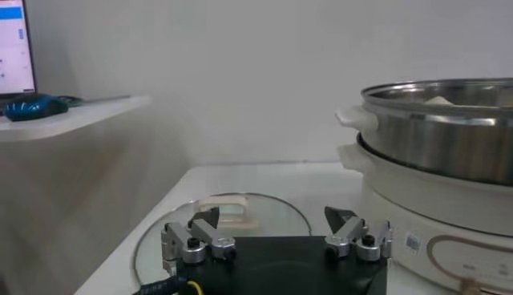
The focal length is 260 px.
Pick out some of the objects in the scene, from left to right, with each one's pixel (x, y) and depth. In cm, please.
- blue computer mouse: [30, 107], 38.8 cm
- glass pot lid: [240, 214], 42.3 cm
- stainless steel steamer pot: [462, 129], 24.2 cm

